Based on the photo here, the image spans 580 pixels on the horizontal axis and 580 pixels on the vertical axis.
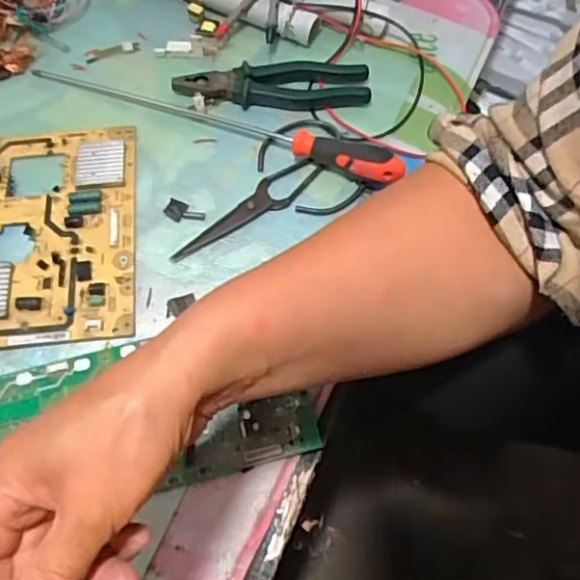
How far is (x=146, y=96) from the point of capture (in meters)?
0.579

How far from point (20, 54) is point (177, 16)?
0.172 meters

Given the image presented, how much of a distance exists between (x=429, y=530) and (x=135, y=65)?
603mm

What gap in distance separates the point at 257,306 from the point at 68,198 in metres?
0.322

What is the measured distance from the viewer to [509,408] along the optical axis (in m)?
0.422

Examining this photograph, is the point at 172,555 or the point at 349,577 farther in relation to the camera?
the point at 349,577

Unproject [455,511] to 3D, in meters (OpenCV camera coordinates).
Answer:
(0.182, 0.241, 0.758)

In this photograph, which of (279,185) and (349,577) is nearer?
(279,185)

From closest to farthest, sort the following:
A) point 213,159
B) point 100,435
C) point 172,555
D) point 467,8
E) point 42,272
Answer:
point 100,435, point 172,555, point 42,272, point 213,159, point 467,8

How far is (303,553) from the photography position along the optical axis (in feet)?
2.389

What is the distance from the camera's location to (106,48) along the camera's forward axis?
609 mm

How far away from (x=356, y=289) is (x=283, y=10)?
1.423 feet

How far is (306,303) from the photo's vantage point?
11.41 inches

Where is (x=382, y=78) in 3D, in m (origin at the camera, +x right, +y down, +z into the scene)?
(0.094, -0.216, 0.605)

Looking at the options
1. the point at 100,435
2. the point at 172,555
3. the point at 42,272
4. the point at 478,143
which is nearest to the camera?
the point at 100,435

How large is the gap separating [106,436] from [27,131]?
0.428 meters

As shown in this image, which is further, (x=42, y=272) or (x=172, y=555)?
(x=42, y=272)

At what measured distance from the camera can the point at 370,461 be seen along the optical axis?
76.8cm

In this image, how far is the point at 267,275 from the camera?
0.301 m

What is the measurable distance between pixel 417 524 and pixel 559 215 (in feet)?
1.771

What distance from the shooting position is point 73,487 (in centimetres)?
25.3

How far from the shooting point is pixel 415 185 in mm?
321

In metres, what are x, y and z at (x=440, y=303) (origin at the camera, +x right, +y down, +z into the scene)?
(0.073, 0.004, 0.314)
